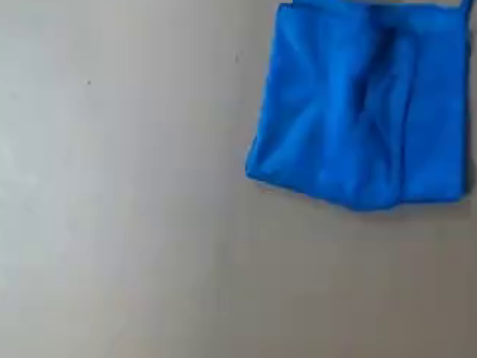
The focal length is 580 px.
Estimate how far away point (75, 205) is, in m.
0.462
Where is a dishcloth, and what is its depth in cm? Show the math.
Location: (364, 97)
Edge pixels: (267, 68), (469, 80)
Apparent span = √((469 - 267)² + (80 - 68)²) = 202 px
Actual span ≈ 15.0 cm
Distance from the camera = focal length × actual span / apparent span = 580 × 15.0 / 202 = 43.1 cm
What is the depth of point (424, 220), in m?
0.459
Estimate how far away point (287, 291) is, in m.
0.476
